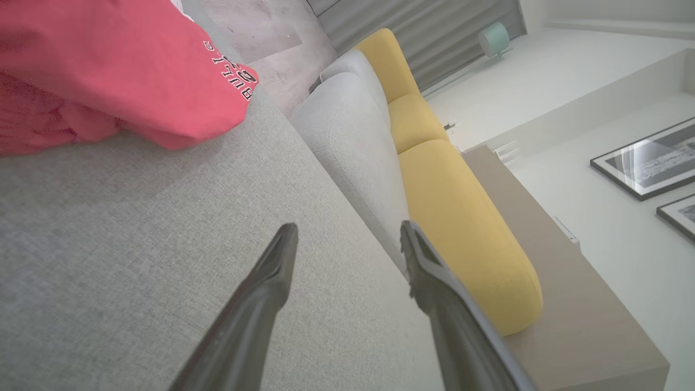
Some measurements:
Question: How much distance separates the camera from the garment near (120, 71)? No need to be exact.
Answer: around 0.12 m

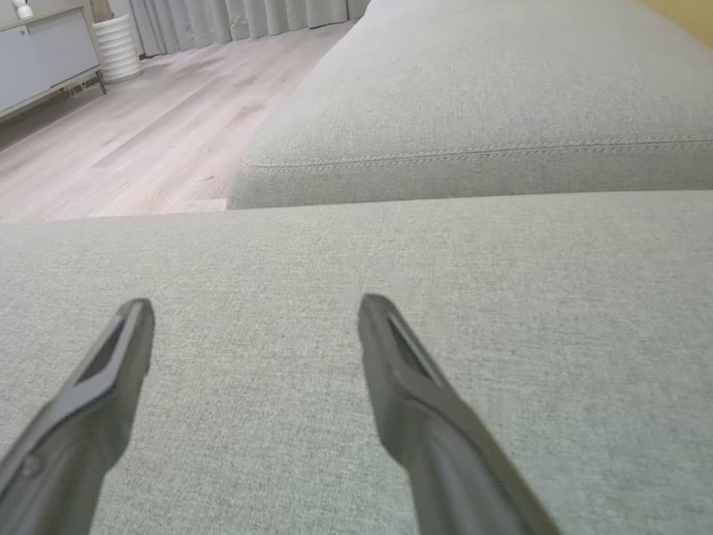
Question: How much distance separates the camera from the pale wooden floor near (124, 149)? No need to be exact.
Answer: around 1.83 m

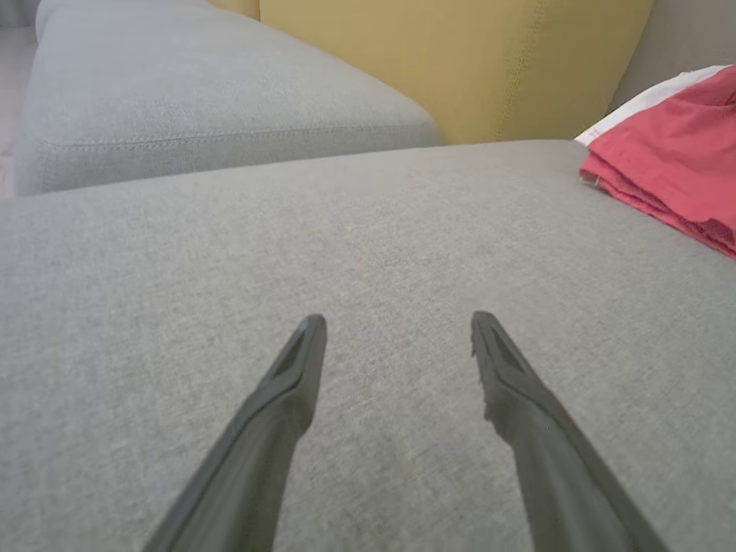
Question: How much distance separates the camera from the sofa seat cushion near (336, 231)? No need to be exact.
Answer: around 0.22 m

